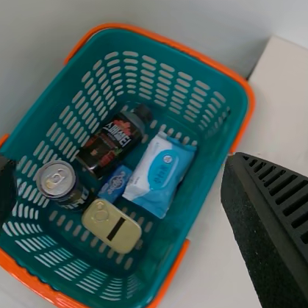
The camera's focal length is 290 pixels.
Q1. Give me the width of the yellow tin at (112,226), please. Roughly is fine. Write numbers in words.
A1. two inches

Q2. What's the camera depth reading for the white-blue packet at (161,173)? Roughly is fine. Write numbers in words.
A2. twenty inches

Q3. Find which of the small blue box at (115,183) and the basket at (243,103) lies farther from the camera.
A3. the small blue box

Q4. how long is the thing, the yellow tin at (112,226)
Roughly is fine. Write numbers in words.
A4. four inches

Q5. Which is the closer of the two, the can at (62,183) or the yellow tin at (112,226)?
A5. the can

